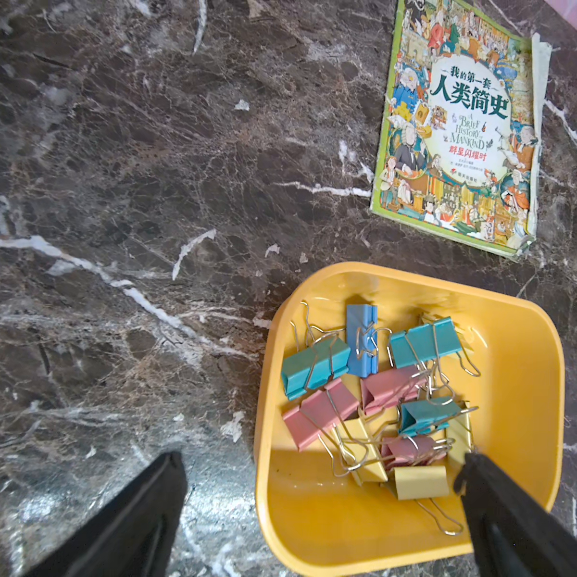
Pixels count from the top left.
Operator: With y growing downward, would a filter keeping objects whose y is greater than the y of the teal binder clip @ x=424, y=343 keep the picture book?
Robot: no
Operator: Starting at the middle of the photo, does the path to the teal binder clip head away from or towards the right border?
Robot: towards
